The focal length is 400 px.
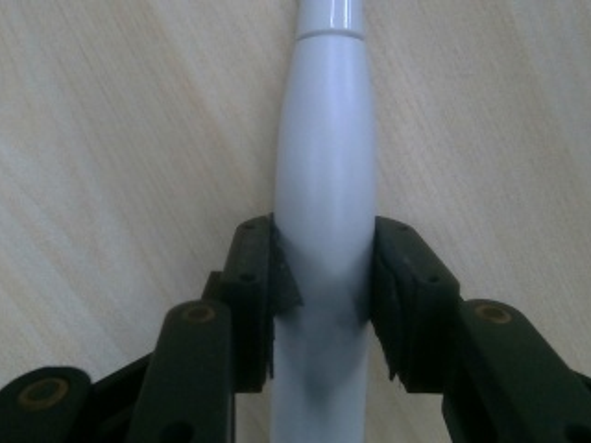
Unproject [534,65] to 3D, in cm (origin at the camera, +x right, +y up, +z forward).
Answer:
(7.4, 4.9, 12.6)

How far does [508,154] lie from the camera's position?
0.433 feet

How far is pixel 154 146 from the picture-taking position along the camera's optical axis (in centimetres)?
12.7

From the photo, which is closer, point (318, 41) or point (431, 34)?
point (318, 41)

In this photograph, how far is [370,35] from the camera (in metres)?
0.12

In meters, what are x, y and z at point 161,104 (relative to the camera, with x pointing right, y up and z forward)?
(-0.042, 0.037, 0.124)

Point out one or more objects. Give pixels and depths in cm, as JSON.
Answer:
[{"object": "white electric toothbrush", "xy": [327, 185], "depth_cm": 8.8}]

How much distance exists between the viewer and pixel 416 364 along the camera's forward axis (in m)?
0.08

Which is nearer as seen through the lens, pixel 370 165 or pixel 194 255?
pixel 370 165

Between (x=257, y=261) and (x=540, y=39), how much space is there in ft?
0.37

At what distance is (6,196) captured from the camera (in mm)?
127

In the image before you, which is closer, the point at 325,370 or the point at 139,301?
the point at 325,370

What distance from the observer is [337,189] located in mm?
88

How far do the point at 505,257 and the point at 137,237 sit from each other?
125 millimetres

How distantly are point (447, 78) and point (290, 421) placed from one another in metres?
0.11

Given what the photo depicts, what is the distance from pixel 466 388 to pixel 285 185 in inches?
2.10

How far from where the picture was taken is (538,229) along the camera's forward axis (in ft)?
0.45

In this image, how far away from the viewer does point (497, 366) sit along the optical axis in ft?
0.19
